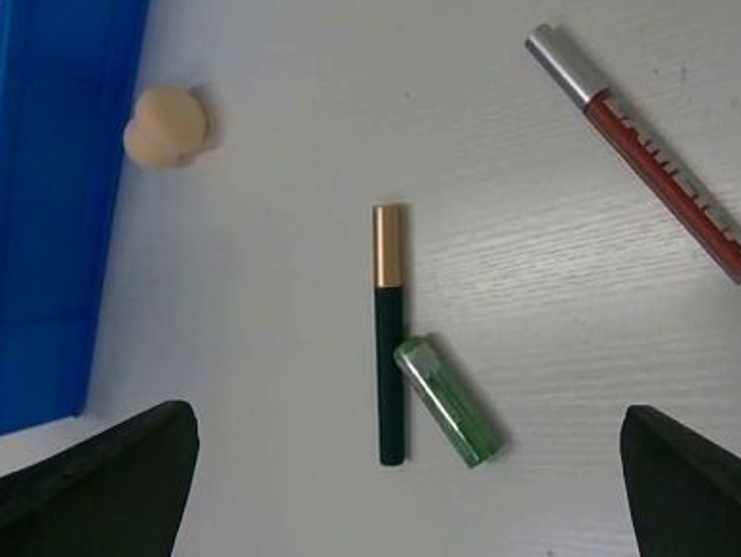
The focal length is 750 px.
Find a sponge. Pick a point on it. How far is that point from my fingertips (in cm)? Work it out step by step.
Where the fingertips would meet: at (405, 419), depth ~ 14.9 cm
Sponge: at (166, 126), depth ~ 41.2 cm
Ahead = object depth - fingertip depth = 41.2 - 14.9 = 26.3 cm
Right of the fingertips ~ -14.3 cm
Down from the fingertips ~ -12.8 cm
Total distance = sqrt(ahead**2 + right**2 + down**2) = sqrt(26.3**2 + (-14.3)**2 + (-12.8)**2) = 32.6 cm
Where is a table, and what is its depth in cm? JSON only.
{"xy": [722, 371], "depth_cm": 29.4}
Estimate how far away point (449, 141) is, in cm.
34.5
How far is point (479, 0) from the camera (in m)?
0.328
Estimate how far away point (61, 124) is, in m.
0.427
